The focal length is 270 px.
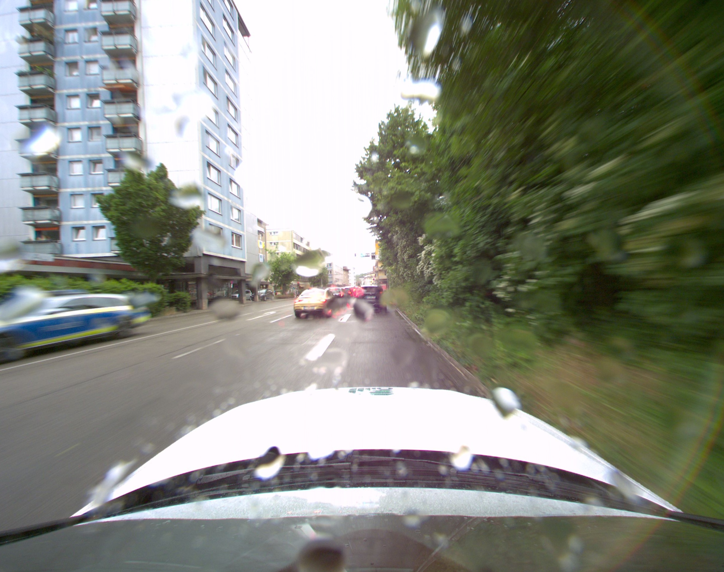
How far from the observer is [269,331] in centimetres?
939

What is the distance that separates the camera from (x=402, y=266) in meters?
14.4

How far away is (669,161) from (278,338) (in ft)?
26.6

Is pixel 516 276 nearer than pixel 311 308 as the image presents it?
Yes

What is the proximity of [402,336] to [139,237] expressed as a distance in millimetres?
18672

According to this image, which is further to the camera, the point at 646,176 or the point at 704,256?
the point at 646,176

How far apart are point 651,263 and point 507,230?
1.93m

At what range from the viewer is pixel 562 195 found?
249cm

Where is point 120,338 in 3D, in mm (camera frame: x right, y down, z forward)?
(-7614, 1639, 8358)

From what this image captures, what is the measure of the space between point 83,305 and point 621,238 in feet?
37.5

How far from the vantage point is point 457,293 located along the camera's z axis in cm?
627

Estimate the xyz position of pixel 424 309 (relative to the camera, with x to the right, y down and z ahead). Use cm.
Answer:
(197, 86, 926)

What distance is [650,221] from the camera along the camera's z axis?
1.85 meters

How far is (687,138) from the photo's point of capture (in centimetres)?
150

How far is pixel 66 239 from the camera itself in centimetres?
2291

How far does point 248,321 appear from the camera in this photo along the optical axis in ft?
41.4

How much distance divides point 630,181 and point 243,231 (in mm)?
32341

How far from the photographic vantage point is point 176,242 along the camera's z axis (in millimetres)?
18504

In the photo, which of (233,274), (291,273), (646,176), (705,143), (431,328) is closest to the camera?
(705,143)

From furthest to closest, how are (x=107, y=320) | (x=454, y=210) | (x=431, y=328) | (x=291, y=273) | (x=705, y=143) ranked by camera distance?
1. (x=291, y=273)
2. (x=107, y=320)
3. (x=431, y=328)
4. (x=454, y=210)
5. (x=705, y=143)

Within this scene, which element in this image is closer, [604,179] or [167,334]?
[604,179]

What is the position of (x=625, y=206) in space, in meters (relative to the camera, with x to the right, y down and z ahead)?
(2.27, -0.68, 2.38)

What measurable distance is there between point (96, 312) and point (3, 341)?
78.5 inches
